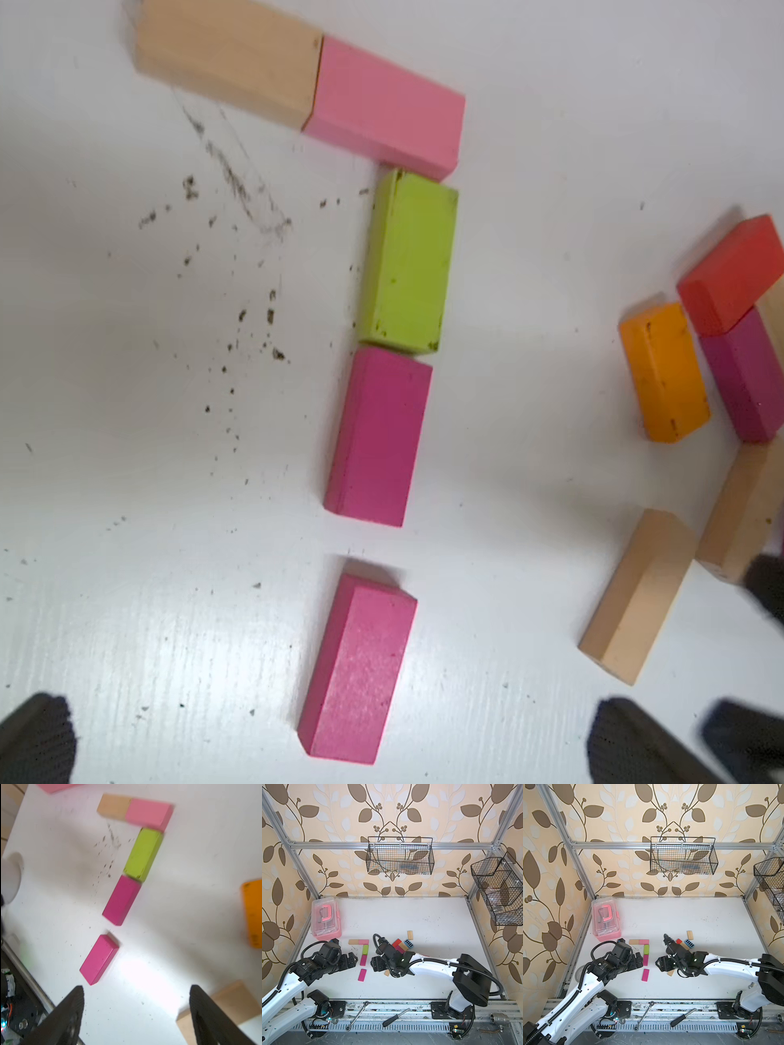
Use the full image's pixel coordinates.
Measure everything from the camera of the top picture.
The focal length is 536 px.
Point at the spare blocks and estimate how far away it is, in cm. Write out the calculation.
Position in the image: (733, 274)
Endpoints: (709, 250), (759, 300)
Size in pixels = √((759 - 709)² + (300 - 250)²) = 71 px
Actual size ≈ 3.4 cm
Distance from the camera = focal length × actual size / size in pixels = 536 × 3.4 / 71 = 25.7 cm
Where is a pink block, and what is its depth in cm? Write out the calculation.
Position in the image: (387, 107)
Endpoints: (317, 84), (460, 138)
Size in pixels = √((460 - 317)² + (138 - 84)²) = 153 px
Actual size ≈ 5.8 cm
Distance from the camera = focal length × actual size / size in pixels = 536 × 5.8 / 153 = 20.3 cm
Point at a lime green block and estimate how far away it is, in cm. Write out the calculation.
Position in the image: (407, 262)
Endpoints: (395, 351), (420, 176)
Size in pixels = √((420 - 395)² + (351 - 176)²) = 177 px
Actual size ≈ 6.3 cm
Distance from the camera = focal length × actual size / size in pixels = 536 × 6.3 / 177 = 19.1 cm
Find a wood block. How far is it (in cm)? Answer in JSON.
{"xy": [225, 45], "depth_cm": 17.8}
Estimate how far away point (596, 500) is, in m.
0.25
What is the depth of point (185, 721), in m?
0.19
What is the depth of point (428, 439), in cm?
22.1
